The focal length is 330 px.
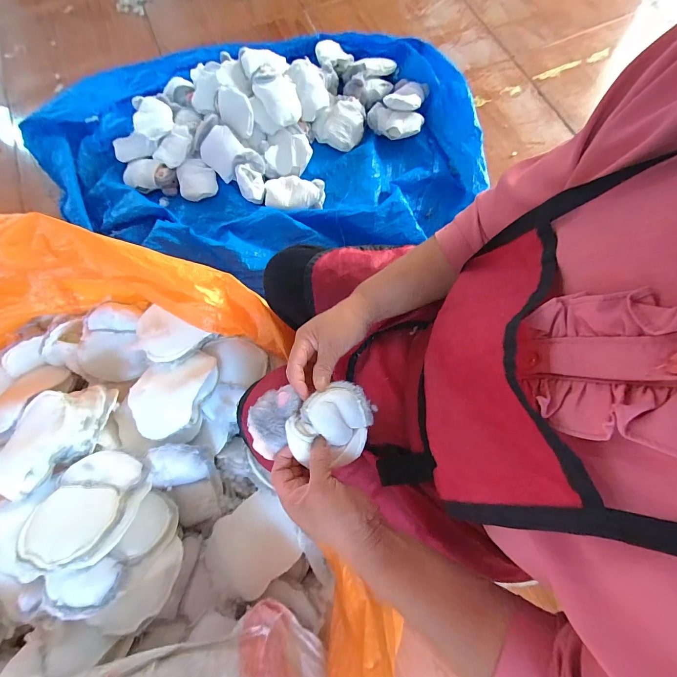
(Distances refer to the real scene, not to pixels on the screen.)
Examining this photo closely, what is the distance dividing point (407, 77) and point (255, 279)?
0.87 metres

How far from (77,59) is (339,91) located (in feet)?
3.55

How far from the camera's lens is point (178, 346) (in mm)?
631

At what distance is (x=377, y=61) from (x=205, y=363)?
1.13 m

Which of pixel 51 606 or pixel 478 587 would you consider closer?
pixel 478 587

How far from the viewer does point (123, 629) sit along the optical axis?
1.517ft

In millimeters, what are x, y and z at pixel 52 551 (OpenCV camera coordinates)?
(-397, 295, 452)

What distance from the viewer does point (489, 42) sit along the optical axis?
1215 mm

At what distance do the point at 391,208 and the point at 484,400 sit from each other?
761mm

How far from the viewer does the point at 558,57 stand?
1192 millimetres

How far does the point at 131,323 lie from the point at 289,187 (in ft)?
2.00

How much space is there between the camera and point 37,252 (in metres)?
0.56

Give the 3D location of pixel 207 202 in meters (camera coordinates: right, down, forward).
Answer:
(-0.421, -0.437, 1.045)

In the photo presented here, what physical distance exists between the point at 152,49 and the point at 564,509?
190.9 cm

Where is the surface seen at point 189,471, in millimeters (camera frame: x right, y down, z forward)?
(-271, 242, 592)

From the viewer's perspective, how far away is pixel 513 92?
1.17 metres

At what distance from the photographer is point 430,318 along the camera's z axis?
1.536ft

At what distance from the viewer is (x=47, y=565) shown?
441 millimetres

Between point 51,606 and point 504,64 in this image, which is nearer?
point 51,606

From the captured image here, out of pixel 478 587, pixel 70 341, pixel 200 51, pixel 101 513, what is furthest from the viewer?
pixel 200 51

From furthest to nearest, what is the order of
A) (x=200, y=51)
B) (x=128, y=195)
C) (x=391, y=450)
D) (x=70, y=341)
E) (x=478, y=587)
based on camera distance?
1. (x=200, y=51)
2. (x=128, y=195)
3. (x=70, y=341)
4. (x=391, y=450)
5. (x=478, y=587)

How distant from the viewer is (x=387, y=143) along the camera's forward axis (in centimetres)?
106.2

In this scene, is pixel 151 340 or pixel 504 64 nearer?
pixel 151 340
